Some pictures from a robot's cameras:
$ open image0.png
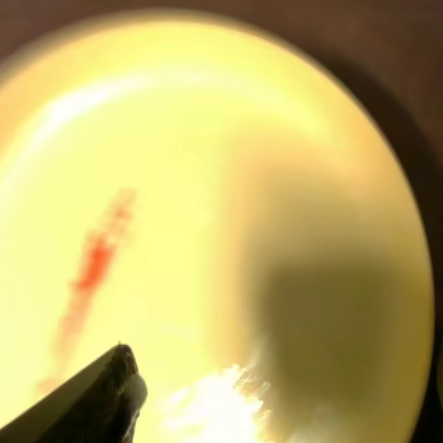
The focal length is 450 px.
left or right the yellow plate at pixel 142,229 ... Left
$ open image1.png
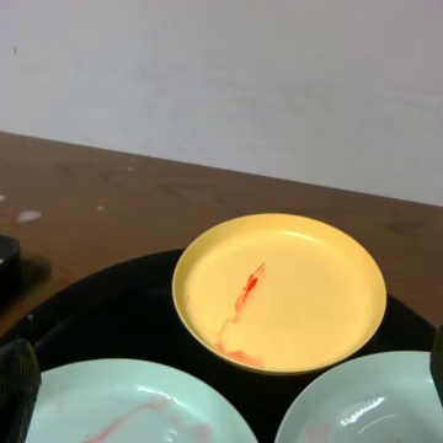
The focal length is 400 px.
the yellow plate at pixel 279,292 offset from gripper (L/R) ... Right by 49 mm
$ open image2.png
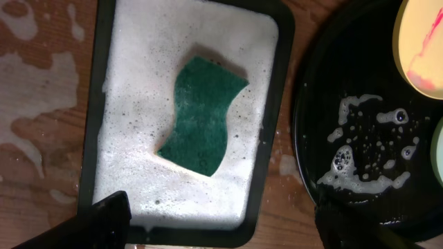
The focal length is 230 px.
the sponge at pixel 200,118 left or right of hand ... Left
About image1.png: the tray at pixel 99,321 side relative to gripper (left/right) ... Left
